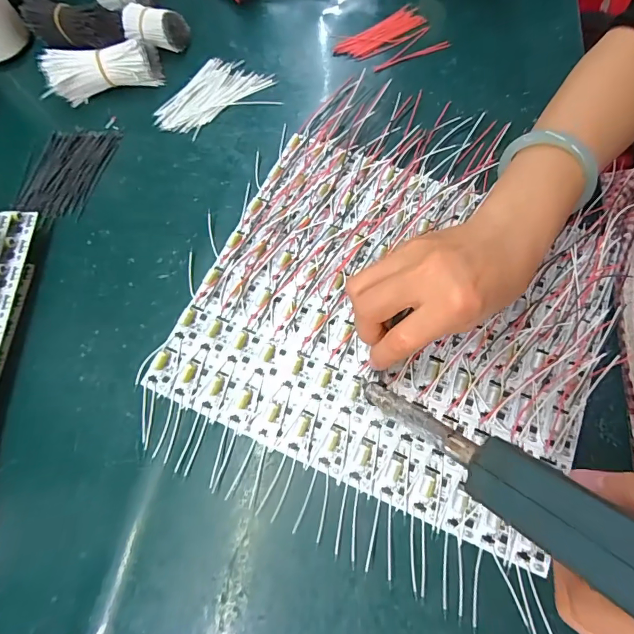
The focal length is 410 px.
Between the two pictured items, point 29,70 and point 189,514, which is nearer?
point 189,514

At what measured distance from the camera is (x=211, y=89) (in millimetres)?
385

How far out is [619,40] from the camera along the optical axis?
0.882 ft

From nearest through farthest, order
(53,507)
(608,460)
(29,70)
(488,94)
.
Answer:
(608,460), (53,507), (488,94), (29,70)

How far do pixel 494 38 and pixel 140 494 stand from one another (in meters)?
0.497

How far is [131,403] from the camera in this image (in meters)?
0.310

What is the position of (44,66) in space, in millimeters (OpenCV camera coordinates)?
(-233, -219, 370)

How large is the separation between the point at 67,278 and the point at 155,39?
0.241m

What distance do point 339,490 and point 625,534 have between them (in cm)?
17.2

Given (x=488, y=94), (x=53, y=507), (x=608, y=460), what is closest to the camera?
(x=608, y=460)

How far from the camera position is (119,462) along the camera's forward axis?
29.8 cm

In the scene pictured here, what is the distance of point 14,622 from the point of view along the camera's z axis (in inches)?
10.87

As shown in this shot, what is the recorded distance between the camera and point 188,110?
1.239 ft

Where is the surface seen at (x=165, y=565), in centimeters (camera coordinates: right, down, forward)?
(-8.9, 14.9, 27.8)

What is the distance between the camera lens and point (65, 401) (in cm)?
31.3

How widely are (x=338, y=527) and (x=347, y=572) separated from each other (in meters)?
0.025

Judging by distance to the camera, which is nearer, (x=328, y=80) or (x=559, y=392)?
(x=559, y=392)

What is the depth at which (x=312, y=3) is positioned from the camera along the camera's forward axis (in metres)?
0.413

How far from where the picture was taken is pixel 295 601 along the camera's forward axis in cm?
26.3

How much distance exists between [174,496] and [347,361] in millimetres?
140

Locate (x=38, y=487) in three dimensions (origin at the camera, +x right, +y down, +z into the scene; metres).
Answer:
(-0.174, 0.106, 0.296)

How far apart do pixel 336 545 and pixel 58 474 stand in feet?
0.607
